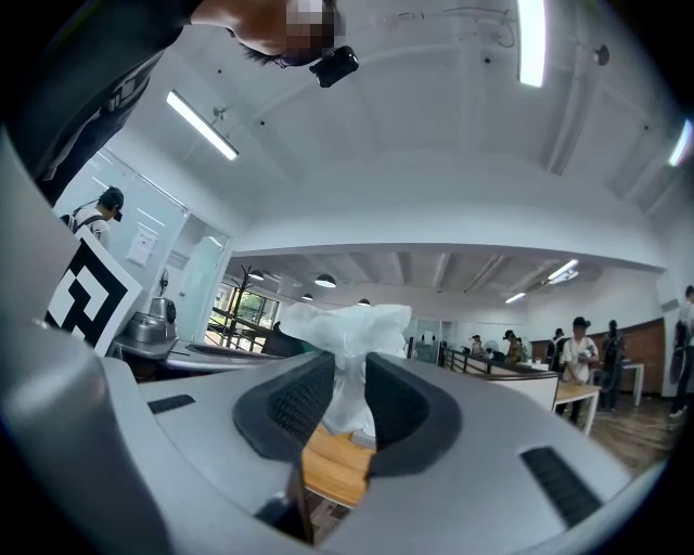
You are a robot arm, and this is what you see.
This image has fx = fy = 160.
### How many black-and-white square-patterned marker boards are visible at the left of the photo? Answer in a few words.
Just one

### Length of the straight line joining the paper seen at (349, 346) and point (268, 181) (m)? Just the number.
3.68

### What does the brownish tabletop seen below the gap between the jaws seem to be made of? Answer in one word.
Wood

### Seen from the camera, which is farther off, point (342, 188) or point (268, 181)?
point (268, 181)

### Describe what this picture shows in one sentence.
A fisheye view from a gripper shows its dark-padded jaws around a crumpled whitish translucent item, in a bright white room where several people stand in the background.

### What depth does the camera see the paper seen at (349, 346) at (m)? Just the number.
0.10

